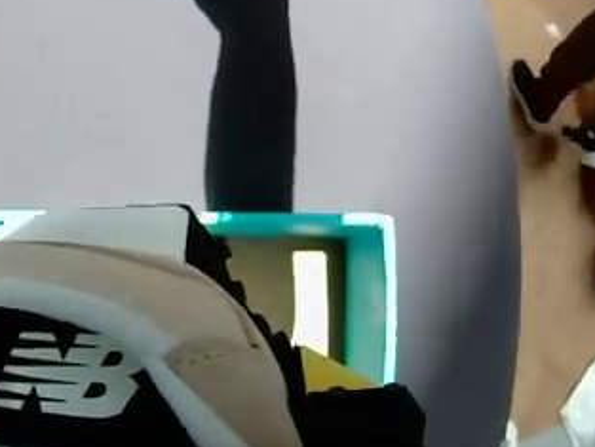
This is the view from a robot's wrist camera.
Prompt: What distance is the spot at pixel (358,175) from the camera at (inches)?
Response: Approximately 17.7 in

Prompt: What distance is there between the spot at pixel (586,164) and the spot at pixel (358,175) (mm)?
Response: Approximately 1378 mm

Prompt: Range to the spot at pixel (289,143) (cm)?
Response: Approximately 44.4 cm

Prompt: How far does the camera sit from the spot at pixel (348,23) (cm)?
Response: Approximately 45.9 cm

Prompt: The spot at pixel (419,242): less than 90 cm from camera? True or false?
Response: True

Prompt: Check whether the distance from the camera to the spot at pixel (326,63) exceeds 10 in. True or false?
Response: True

